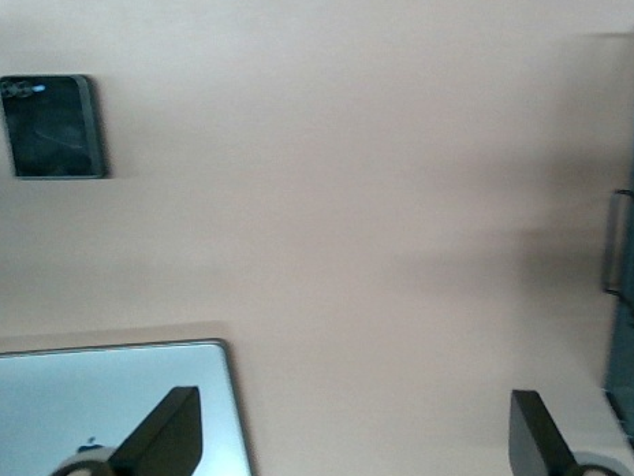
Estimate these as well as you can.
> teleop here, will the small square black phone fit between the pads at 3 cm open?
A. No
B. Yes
A.
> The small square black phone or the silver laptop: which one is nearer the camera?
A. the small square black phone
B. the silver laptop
A.
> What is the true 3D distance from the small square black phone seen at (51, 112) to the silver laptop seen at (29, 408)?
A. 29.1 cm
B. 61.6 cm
A.
